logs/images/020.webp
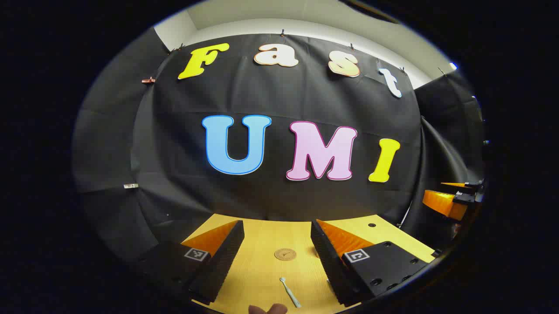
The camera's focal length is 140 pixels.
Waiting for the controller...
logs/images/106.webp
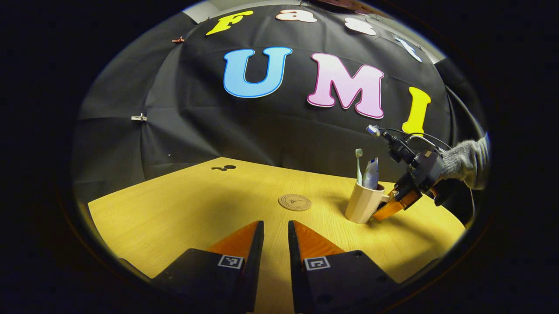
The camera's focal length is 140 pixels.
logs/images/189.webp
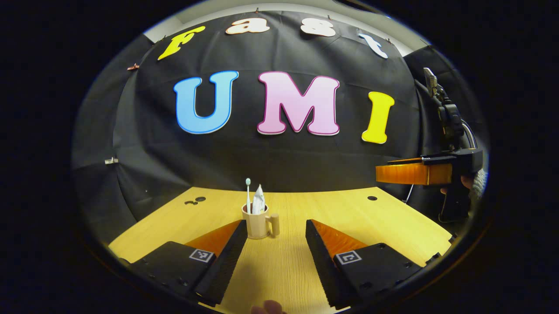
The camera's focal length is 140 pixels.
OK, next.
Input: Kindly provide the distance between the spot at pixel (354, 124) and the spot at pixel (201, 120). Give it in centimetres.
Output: 68.9
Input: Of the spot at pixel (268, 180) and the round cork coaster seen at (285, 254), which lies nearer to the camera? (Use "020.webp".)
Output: round cork coaster seen at (285, 254)
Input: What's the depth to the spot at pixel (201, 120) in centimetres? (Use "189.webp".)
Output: 52.2
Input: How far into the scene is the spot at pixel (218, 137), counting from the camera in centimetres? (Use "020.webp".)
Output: 60.0
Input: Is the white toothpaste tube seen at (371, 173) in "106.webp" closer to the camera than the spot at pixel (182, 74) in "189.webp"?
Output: yes
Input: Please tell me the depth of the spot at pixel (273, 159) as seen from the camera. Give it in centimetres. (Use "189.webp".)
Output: 61.5
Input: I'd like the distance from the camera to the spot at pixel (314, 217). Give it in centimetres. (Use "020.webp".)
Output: 74.2
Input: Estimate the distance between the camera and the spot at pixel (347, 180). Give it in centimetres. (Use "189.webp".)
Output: 65.1
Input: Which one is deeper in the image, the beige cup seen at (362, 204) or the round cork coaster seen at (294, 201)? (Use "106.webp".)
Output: round cork coaster
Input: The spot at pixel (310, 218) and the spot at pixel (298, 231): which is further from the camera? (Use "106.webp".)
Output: spot at pixel (310, 218)
